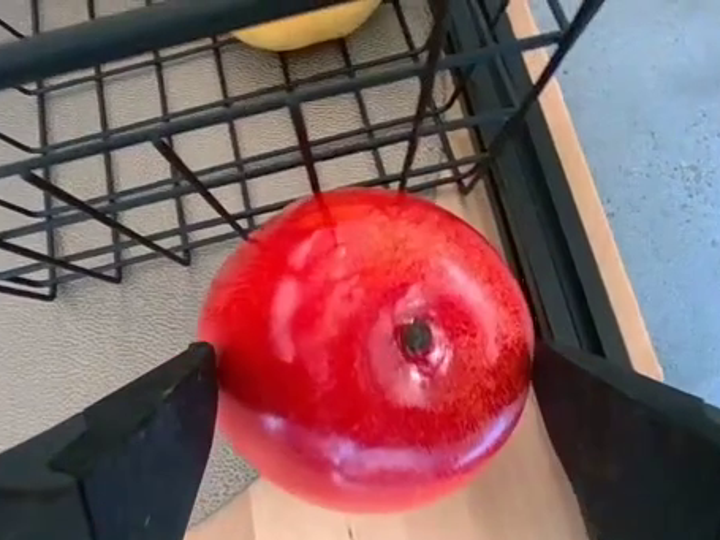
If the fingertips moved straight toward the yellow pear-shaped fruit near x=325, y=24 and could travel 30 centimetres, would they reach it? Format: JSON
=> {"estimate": true}
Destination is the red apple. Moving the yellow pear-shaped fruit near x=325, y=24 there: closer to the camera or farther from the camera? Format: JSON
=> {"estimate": "closer"}
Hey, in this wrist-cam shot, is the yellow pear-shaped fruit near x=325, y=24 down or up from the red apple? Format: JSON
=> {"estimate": "up"}
